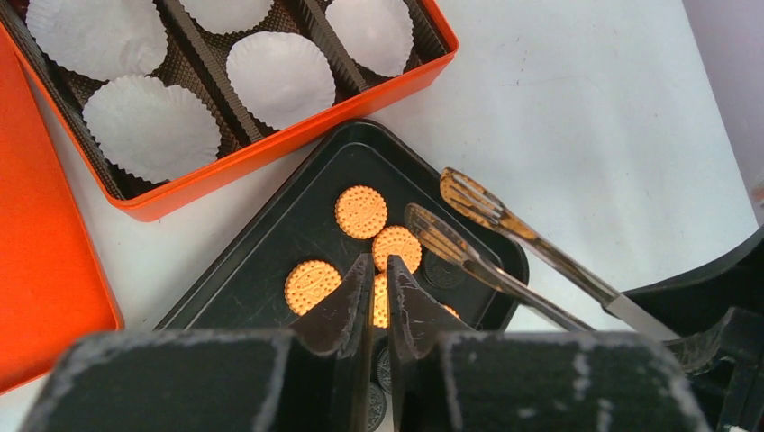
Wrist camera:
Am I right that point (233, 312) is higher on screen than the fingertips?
No
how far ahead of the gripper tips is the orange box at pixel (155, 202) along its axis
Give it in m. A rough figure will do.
Around 0.10 m
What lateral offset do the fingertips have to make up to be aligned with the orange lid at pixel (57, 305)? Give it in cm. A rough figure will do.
Left 23 cm
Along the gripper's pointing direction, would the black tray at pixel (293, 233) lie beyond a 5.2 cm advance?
Yes
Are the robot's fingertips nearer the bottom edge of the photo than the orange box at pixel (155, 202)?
Yes
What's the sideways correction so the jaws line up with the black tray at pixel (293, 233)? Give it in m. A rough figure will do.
Left 0.08 m
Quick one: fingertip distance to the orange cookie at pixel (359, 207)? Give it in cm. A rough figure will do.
Around 21 cm
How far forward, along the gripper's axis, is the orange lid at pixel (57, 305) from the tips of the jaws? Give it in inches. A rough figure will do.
Around 2 in
